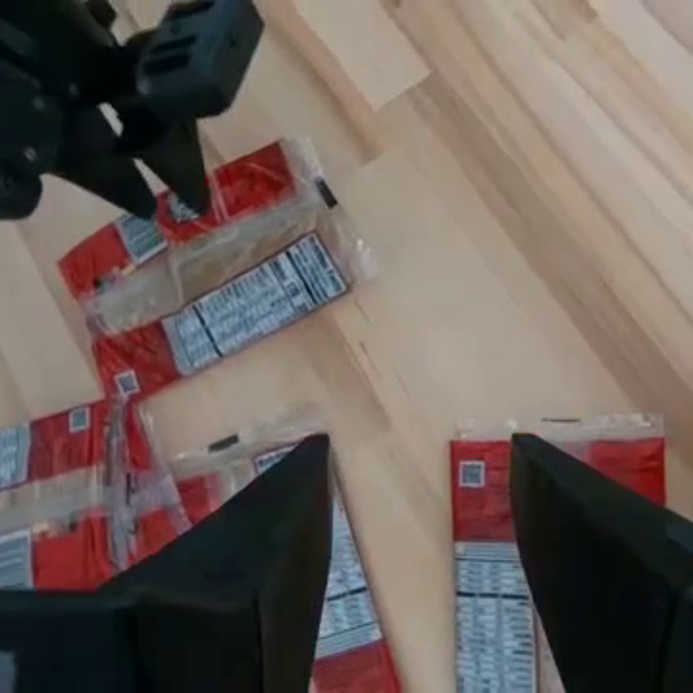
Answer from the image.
Image-space vertical direction needed to move the red popcorn bag at column 503, row 661 onto the barcode at column 8, row 547: up or down?
Answer:
Up
Is the claw currently positioned right of the red popcorn bag at column 503, row 661? Write 1 for yes and 0 for no.
Answer:
0
If the barcode at column 8, row 547 stays put, which way does the red popcorn bag at column 503, row 661 go to reach it, right or left?
Answer:
Left
